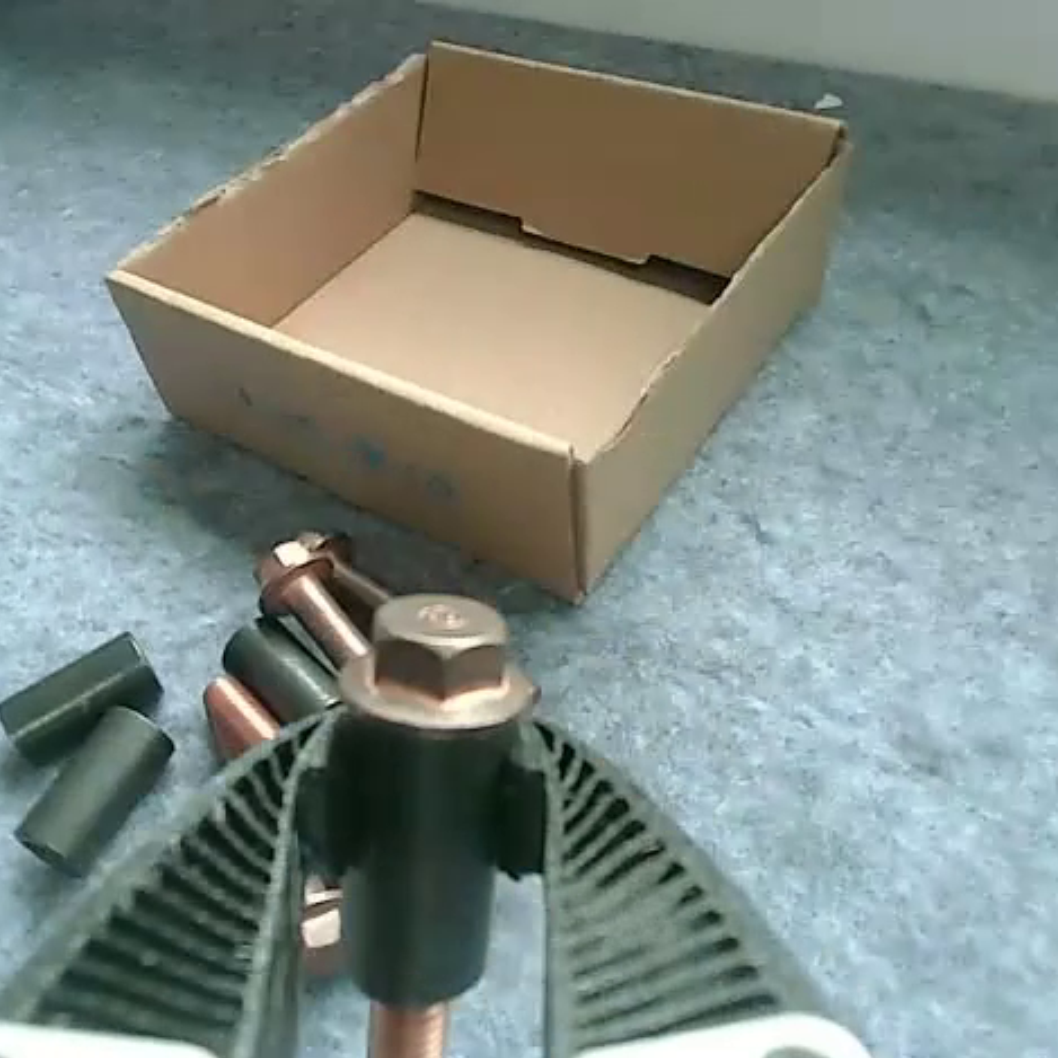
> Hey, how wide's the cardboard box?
My estimate is 16.1 centimetres.
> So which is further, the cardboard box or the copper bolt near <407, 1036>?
Looks like the cardboard box.
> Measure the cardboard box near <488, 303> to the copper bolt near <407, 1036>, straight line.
About 25.6 centimetres apart.
